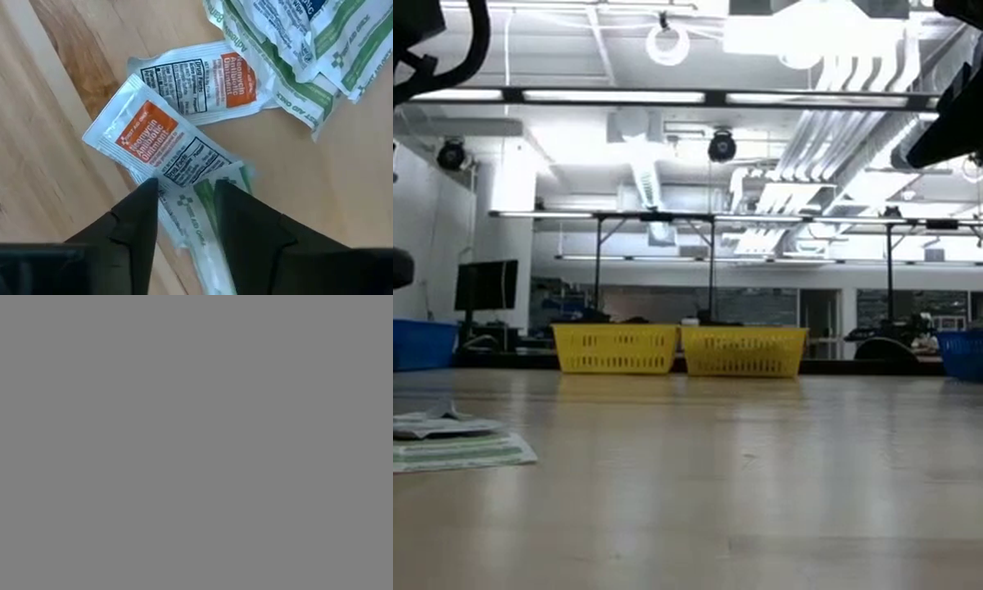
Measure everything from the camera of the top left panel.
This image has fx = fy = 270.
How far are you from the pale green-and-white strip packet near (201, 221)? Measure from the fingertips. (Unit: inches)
0.5 inches
